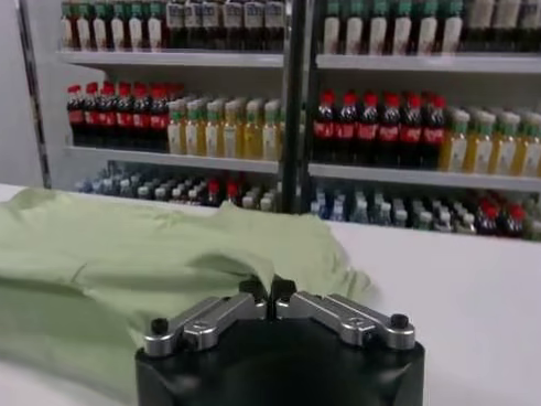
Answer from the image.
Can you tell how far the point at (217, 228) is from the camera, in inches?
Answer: Close to 21.1 inches.
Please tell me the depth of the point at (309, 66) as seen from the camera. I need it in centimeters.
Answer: About 114.4 centimeters.
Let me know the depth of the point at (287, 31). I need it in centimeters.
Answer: Maybe 110.8 centimeters.
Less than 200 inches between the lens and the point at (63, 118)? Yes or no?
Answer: Yes.
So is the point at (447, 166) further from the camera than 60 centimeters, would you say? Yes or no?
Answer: Yes.
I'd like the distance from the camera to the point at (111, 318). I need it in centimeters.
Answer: 33.0 centimeters from the camera.
